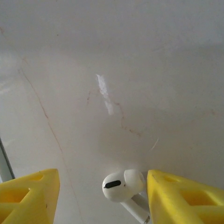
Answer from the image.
fingertip move to the white earbud at [123, 185]	0.01 m right / 0.00 m down / 0.00 m back
